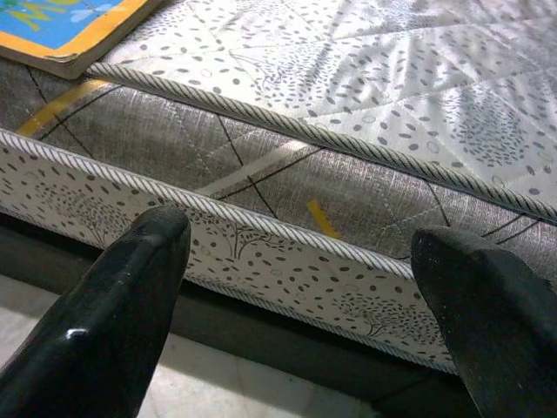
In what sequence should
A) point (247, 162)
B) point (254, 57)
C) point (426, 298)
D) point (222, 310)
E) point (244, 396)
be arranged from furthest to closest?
point (244, 396) > point (222, 310) > point (254, 57) > point (247, 162) > point (426, 298)

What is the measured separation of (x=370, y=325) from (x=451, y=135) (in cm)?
17.8

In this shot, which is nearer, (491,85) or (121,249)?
(121,249)

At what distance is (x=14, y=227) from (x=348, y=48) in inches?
15.49

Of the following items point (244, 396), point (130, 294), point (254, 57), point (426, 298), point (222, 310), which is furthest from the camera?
point (244, 396)

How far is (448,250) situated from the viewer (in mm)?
83

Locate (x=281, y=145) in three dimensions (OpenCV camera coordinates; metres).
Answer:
(0.001, -0.041, 0.229)

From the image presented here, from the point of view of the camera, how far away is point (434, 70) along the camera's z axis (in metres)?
0.312

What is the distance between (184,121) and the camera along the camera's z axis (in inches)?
9.26

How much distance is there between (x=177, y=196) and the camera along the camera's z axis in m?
0.258

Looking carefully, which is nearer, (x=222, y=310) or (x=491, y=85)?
(x=491, y=85)

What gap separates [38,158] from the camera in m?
0.277

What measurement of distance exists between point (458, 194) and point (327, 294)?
0.135 meters

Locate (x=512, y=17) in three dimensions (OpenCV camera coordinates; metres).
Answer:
(0.286, -0.236, 0.432)

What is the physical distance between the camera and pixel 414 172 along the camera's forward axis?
225 millimetres

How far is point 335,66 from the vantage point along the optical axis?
291mm

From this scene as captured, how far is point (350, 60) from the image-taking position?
302mm

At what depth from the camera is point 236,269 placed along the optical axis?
1.032 feet

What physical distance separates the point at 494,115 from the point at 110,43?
0.980 ft

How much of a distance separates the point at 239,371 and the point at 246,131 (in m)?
0.397

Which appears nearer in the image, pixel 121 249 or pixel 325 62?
pixel 121 249

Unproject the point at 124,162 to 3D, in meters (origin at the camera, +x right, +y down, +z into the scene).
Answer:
(-0.114, -0.034, 0.257)

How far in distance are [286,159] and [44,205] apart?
0.792ft
